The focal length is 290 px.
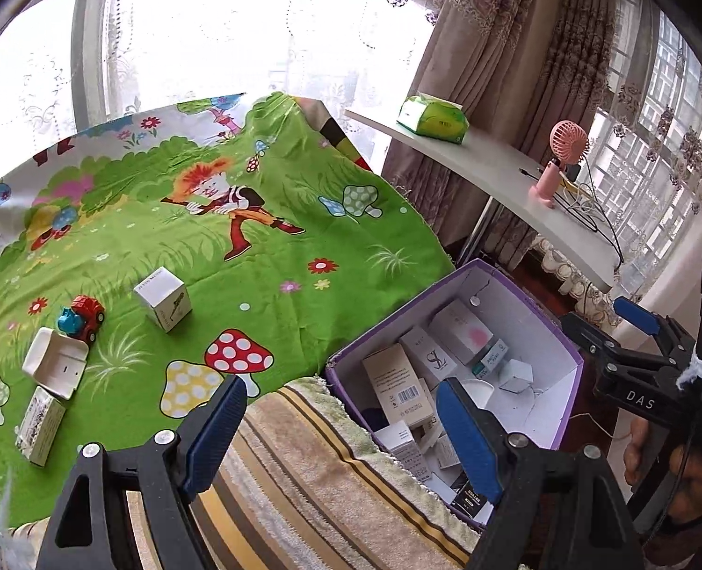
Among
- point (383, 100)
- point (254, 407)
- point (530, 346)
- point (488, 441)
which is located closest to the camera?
point (488, 441)

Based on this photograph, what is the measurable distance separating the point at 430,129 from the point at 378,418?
0.559 metres

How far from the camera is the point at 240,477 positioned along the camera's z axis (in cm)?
12.5

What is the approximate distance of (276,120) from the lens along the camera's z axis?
0.450 m

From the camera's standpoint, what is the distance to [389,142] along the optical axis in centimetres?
90.7

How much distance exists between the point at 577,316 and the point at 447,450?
238 millimetres

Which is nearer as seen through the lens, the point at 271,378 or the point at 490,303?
the point at 271,378

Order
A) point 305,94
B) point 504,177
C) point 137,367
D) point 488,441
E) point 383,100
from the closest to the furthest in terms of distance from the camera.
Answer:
point 488,441
point 137,367
point 504,177
point 305,94
point 383,100

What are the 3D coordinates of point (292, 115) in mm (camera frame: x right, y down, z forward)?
(-99, -295, 432)

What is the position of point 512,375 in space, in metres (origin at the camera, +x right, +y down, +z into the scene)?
(0.244, 0.131, 0.369)

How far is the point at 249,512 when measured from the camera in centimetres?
10.6

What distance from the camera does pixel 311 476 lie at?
132mm

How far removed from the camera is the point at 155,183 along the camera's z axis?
15.87 inches

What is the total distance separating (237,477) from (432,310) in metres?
0.370

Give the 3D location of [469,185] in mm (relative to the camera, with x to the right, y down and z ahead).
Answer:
(521, -440, 1146)

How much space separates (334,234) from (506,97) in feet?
3.357

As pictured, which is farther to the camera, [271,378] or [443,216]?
[443,216]

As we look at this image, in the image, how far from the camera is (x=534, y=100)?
0.924m

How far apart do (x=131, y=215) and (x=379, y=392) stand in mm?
453

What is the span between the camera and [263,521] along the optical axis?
4.08 inches

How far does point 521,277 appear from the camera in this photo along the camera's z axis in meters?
1.571

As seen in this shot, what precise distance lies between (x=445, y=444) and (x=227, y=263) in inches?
13.59
